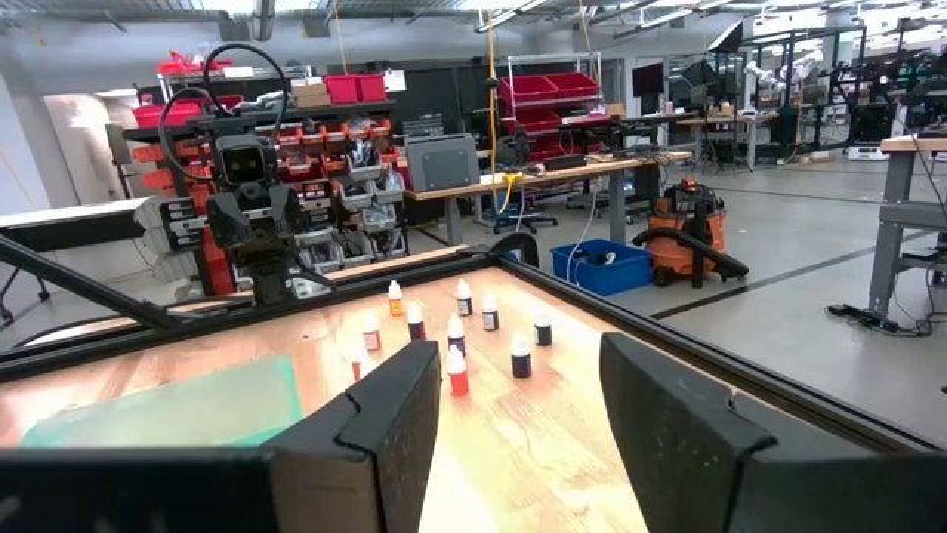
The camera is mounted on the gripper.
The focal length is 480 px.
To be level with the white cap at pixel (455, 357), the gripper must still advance 30 cm.
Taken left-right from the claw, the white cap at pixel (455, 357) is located 3 cm left.
